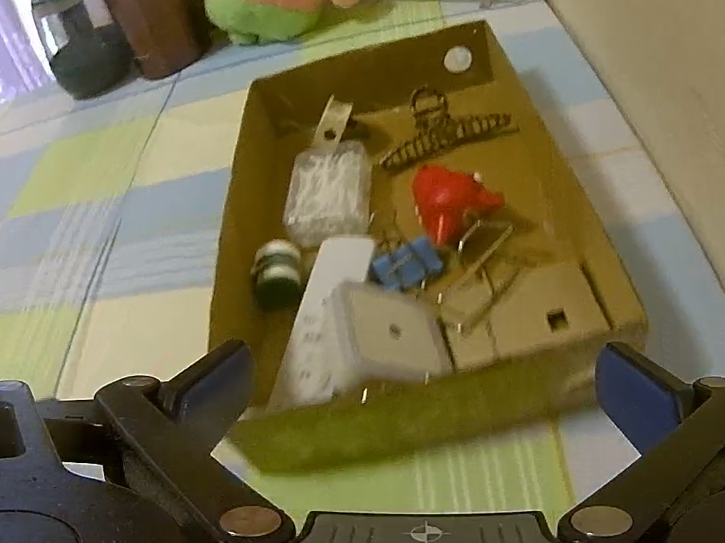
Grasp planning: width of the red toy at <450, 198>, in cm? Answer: Approximately 4.5 cm.
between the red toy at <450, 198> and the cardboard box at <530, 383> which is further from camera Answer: Probably the red toy.
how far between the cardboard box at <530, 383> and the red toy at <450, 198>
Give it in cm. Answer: The distance is about 14.3 cm.
